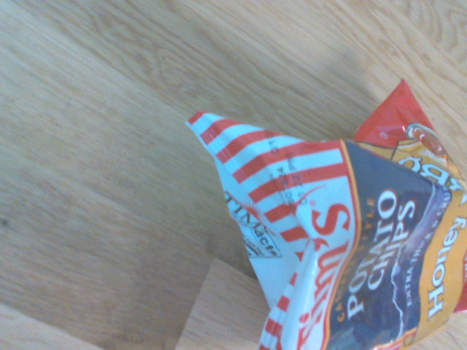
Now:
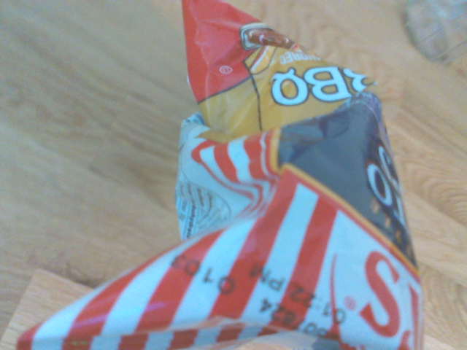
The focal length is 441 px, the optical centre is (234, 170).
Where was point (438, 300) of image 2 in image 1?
out of view
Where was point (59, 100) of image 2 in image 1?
[230, 92]
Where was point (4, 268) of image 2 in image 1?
[183, 257]
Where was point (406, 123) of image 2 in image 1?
out of view
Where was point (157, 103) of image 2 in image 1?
[313, 96]
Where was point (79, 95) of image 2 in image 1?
[246, 88]
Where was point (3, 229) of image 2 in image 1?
[183, 219]
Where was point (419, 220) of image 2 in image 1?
out of view
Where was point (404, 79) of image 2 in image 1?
out of view
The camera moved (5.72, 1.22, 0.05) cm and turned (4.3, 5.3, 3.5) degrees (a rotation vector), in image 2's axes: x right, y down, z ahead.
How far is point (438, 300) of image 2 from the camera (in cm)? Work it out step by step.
In image 1: out of view, so can't triangulate
Estimated depth ≈ 29.4 cm
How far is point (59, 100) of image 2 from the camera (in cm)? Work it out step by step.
In image 1: (230, 92)
Lens distortion: small
Corrected for the turn = (230, 92) rotated by (-4.3, -5.3, -3.5) degrees = (186, 127)
Disparity in x = 186 - 59 = 127 px
Pixels from centre = 186 - 234 = -48 px
Depth = (focal length * move right - pixels from centre * move ahead) / disparity = (441 * 5.72 - (-48) * 0.05) / 127 = (2522.52 - (-2.4)) / 127 = 2524.92 / 127 = 19.9 cm
